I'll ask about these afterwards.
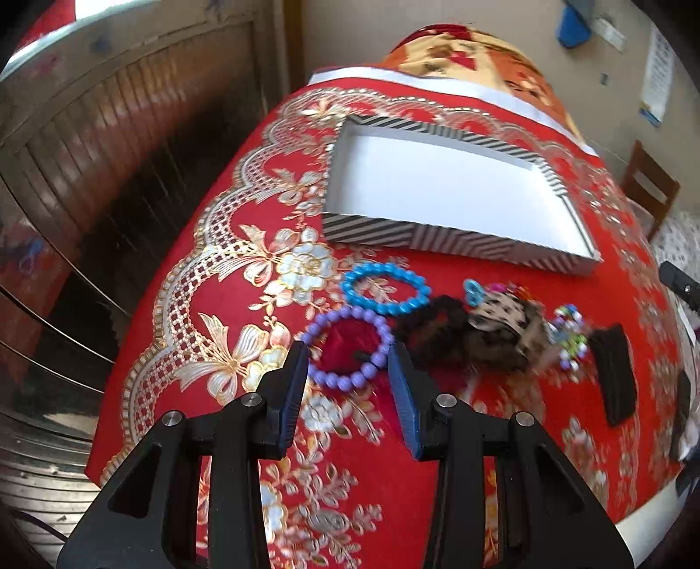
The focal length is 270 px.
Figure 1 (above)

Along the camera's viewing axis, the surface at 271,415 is seven centimetres out.
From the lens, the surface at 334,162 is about twenty-nine centimetres away.
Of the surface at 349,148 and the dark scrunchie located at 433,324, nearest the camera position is the dark scrunchie located at 433,324.
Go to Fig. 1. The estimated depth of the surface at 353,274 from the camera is twenty-three centimetres.
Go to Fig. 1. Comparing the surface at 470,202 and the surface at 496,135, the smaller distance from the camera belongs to the surface at 470,202.
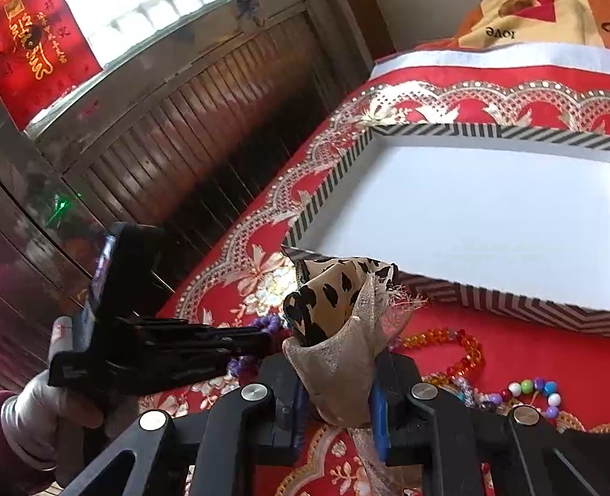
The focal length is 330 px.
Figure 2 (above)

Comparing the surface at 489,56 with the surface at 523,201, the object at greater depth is the surface at 489,56.
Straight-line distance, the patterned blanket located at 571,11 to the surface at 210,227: seventy-eight centimetres.
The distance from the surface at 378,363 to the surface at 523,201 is twenty-nine centimetres.
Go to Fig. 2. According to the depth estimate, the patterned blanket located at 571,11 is thirty-two centimetres from the camera.
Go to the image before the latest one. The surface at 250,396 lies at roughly eight centimetres from the camera.
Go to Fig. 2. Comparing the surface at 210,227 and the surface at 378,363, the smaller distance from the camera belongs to the surface at 378,363.
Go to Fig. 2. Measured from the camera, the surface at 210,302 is forty centimetres away.
